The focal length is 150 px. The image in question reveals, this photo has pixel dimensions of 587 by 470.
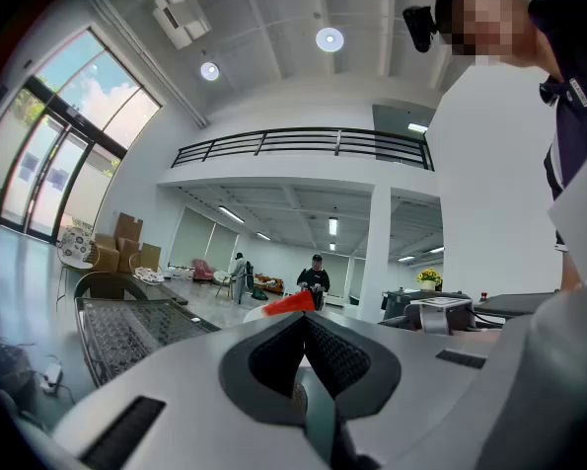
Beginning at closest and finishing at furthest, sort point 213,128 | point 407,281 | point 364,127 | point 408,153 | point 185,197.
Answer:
point 408,153 < point 364,127 < point 213,128 < point 185,197 < point 407,281

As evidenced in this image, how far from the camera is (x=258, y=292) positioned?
5077 millimetres

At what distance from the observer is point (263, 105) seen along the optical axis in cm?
317.7

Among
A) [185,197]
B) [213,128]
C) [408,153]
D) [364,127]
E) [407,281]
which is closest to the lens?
[408,153]

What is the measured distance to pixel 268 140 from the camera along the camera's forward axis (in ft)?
8.83

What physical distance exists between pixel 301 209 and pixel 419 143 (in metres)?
2.69

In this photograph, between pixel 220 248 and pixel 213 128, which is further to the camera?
pixel 220 248

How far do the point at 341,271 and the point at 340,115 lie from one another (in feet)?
19.57

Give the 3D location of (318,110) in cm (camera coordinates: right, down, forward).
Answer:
(52.5, -288.7, 283.8)

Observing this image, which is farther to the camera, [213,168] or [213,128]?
[213,128]

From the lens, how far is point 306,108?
9.611ft

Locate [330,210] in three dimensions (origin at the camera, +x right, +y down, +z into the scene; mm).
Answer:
(837, -563, 3345)

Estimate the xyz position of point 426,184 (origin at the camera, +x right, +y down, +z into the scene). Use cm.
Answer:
(185.1, -73.5, 158.8)

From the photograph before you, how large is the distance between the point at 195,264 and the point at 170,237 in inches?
51.52

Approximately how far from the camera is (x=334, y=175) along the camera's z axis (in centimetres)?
192.2

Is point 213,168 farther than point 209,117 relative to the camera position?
No

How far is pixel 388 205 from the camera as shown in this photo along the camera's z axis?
164.9cm

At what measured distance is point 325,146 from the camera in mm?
2361

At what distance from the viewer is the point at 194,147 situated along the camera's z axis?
3423 mm

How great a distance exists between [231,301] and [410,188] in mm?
4766

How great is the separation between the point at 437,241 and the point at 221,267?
8025 mm

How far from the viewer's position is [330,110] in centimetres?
276.4

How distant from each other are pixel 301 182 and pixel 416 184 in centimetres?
165.6
